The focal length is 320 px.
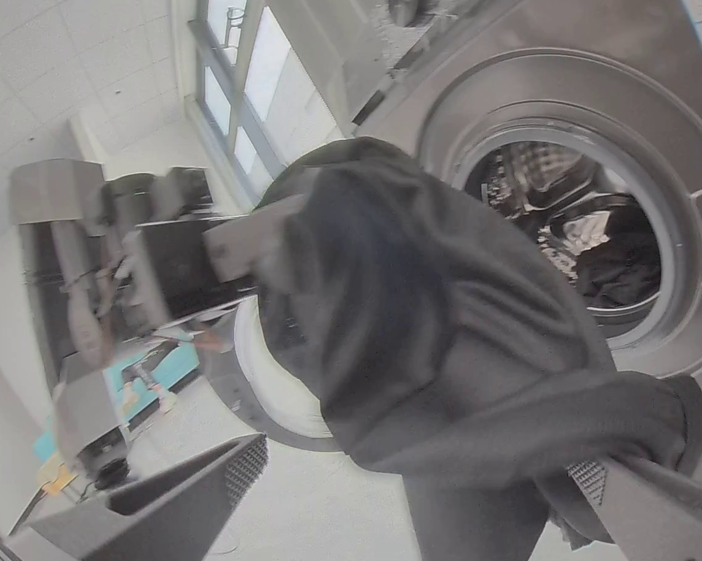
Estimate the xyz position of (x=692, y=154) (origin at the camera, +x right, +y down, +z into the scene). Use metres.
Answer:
(0.250, -0.098, 0.143)

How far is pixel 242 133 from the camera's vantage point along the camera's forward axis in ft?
10.003

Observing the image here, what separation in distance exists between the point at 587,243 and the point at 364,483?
32.70 inches

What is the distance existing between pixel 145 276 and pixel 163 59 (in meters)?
3.679

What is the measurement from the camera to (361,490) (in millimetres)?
768

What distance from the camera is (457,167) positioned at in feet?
1.255

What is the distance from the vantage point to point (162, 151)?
3573 mm

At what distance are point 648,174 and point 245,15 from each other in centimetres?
245.2

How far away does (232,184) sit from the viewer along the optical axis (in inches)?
146.82

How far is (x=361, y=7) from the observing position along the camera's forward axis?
2.512 feet

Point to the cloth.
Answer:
[404,323]

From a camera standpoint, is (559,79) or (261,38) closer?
(559,79)

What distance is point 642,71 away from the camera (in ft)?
0.466

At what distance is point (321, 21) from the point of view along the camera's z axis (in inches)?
36.02

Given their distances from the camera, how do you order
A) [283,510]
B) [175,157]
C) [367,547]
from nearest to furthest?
[367,547] → [283,510] → [175,157]

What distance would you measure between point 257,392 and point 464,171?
1.521 feet

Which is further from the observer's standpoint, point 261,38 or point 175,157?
point 175,157

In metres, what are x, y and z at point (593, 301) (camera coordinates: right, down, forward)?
(0.383, 0.036, 0.415)
